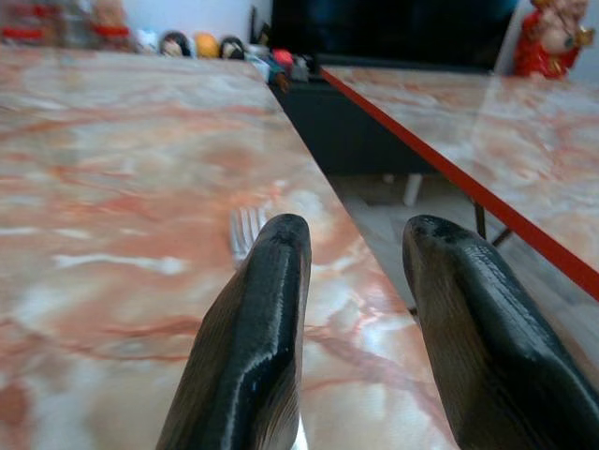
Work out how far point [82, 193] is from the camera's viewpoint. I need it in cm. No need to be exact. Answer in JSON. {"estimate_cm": 29}
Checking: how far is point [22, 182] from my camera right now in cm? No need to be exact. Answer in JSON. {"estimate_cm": 30}
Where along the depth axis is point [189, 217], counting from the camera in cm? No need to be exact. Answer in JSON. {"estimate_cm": 28}
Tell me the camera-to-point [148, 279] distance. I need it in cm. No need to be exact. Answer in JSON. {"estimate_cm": 22}
